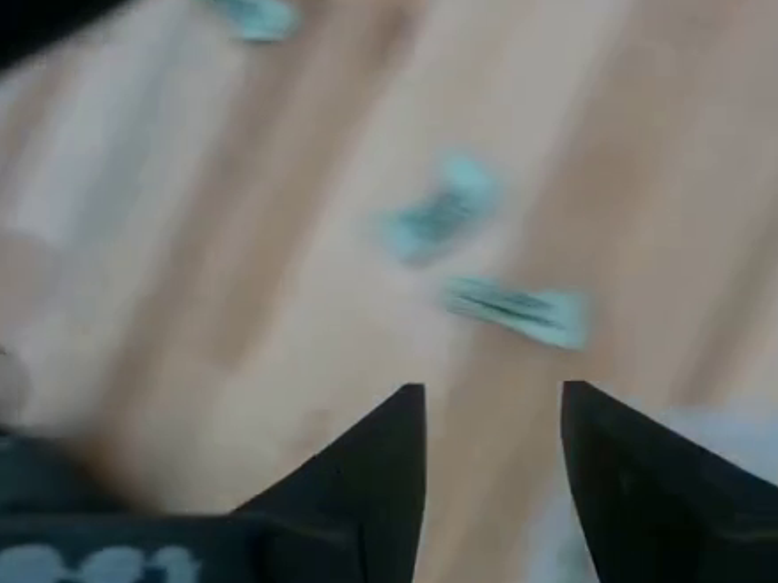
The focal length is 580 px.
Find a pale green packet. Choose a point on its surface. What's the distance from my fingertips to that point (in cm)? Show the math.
Where the fingertips would meet: at (500, 410), depth: about 11.0 cm
Pale green packet: at (543, 314), depth: about 25.5 cm
Ahead = object depth - fingertip depth = 25.5 - 11.0 = 14.5 cm
Right of the fingertips: about 3.2 cm
Down from the fingertips: about -1.7 cm
Distance = sqrt(ahead^2 + right^2 + down^2) = sqrt(14.5^2 + 3.2^2 + (-1.7)^2) = 14.9 cm
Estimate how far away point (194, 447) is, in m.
0.29
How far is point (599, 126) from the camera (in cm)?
25.5
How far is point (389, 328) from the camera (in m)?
0.27
